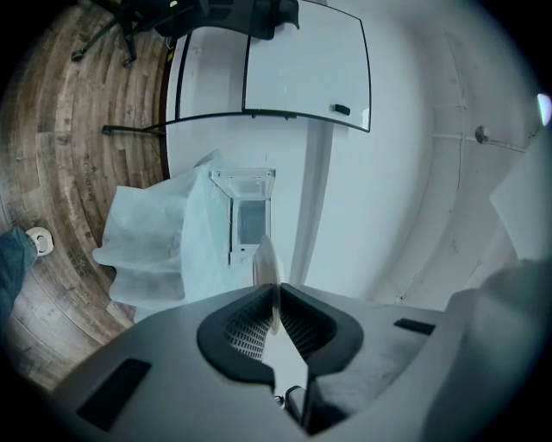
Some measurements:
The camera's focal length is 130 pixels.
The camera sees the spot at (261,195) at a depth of 79.0 centimetres.
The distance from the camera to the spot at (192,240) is 35.3 centimetres.
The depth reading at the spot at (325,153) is 101.6 centimetres.
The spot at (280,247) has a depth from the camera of 146.9 centimetres.
